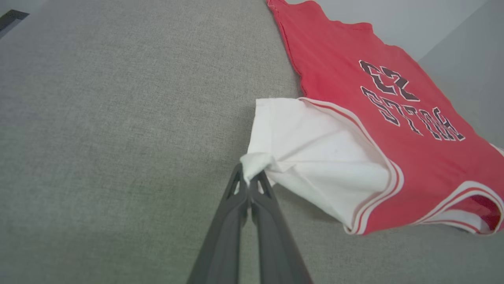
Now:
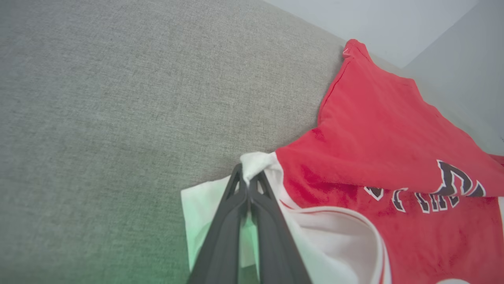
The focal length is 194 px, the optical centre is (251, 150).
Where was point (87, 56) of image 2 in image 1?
[189, 59]
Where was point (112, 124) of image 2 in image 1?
[213, 102]
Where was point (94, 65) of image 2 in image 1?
[194, 65]
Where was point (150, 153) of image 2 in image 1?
[237, 119]
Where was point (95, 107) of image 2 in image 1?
[202, 91]
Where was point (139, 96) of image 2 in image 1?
[224, 84]
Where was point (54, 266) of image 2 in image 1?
[195, 176]
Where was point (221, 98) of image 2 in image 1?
[274, 85]
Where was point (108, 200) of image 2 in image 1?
[219, 144]
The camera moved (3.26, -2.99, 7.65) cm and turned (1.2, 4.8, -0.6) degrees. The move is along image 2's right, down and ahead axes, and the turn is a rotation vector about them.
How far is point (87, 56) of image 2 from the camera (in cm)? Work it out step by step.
Match in image 1: (189, 59)
Lens distortion: too large to triangulate
Estimated depth ~ 13.6 cm
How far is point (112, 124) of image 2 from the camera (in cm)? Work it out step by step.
Match in image 1: (213, 102)
Lens distortion: small
With the camera's turn undone = (213, 102) rotated by (-1.2, -4.8, 0.6) degrees = (197, 105)
Parallax in x = 197 - 112 = 85 px
Pixels from centre = 197 - 251 = -54 px
Depth = (focal length * move right - pixels from centre * move ahead) / parallax = (194 * 3.26 - (-54) * 7.65) / 85 = (632.44 - (-413.1)) / 85 = 1045.54 / 85 = 12.3 cm
